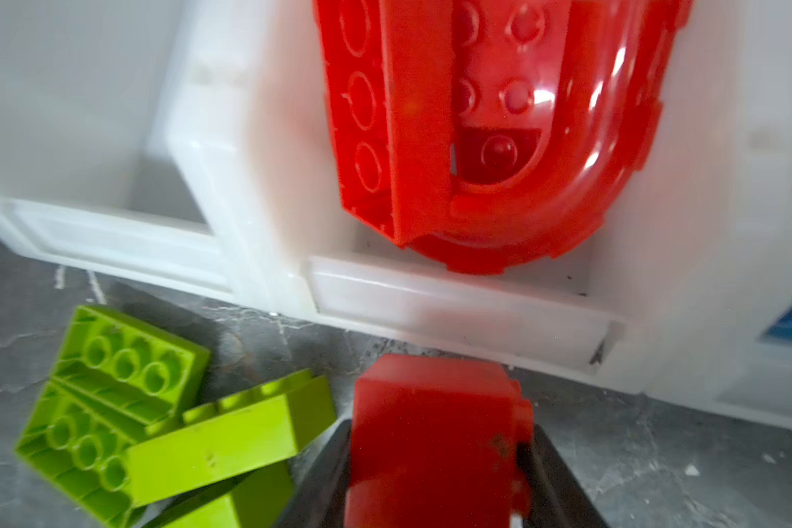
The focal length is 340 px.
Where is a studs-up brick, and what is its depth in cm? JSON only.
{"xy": [254, 428], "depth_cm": 11.7}
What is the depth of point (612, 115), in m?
0.10
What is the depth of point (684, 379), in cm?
9.2
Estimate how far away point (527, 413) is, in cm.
8.3
